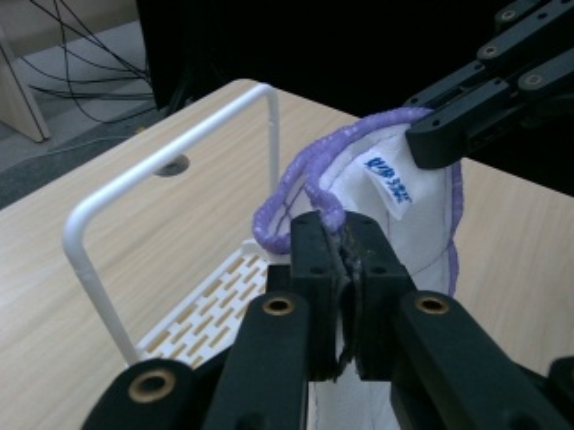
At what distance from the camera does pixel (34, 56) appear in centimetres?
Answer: 186.3 centimeters
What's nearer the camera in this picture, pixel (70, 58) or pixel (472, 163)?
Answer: Pixel (472, 163)
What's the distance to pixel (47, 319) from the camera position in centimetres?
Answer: 33.4 centimeters
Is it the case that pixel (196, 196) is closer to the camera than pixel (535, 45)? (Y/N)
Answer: N
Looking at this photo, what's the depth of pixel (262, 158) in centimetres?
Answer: 50.4 centimeters
